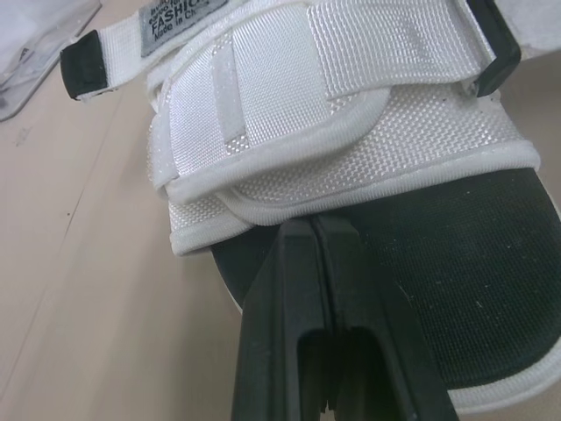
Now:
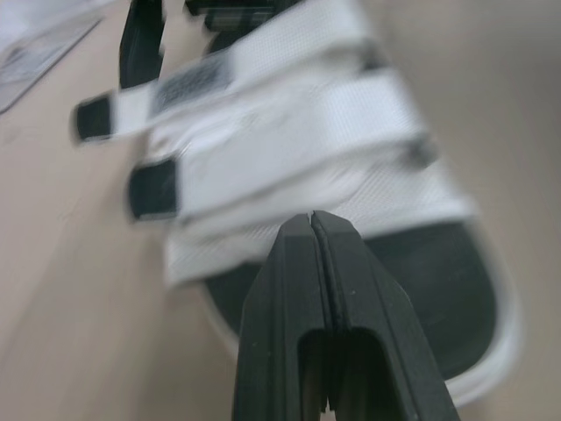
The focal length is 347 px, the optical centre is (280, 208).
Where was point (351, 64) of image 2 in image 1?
out of view
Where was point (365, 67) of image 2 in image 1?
out of view
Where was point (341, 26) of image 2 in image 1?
out of view
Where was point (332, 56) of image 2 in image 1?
out of view
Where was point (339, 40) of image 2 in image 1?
out of view
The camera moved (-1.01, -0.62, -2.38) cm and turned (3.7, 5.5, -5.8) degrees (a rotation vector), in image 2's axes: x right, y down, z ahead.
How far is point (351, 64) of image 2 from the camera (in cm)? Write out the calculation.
Match in image 1: out of view, so can't triangulate
Depth by eye ≈ 12.2 cm
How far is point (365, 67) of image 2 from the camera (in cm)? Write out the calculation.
Match in image 1: out of view, so can't triangulate
Depth by eye ≈ 12.1 cm
